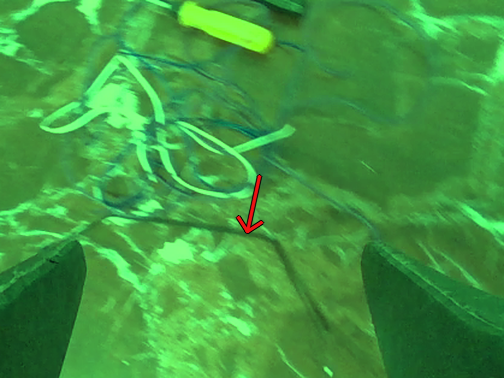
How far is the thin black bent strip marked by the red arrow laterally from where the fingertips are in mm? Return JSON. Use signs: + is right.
{"right_mm": 20}
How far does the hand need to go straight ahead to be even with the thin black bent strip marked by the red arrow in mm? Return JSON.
{"estimate_mm": 105}
